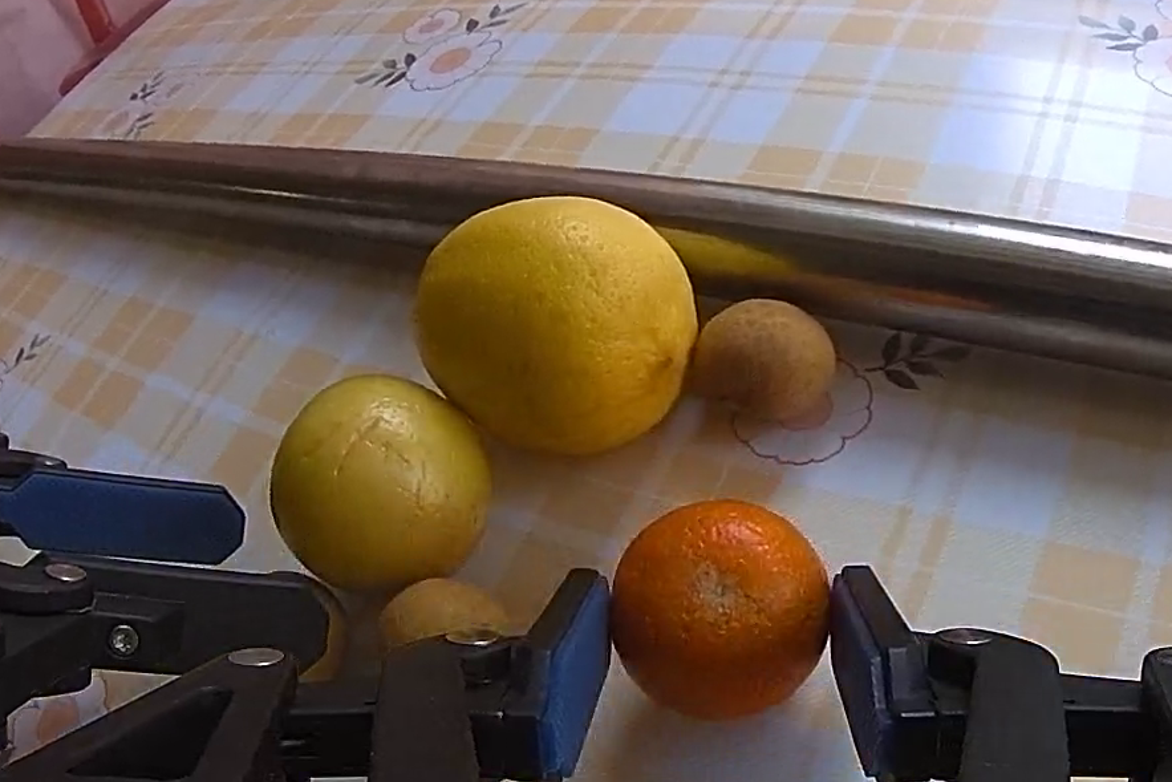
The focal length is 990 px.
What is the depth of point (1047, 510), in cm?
18.5
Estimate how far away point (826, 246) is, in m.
0.21
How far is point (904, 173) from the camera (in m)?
0.26
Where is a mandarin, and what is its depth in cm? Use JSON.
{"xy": [717, 592], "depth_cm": 13.2}
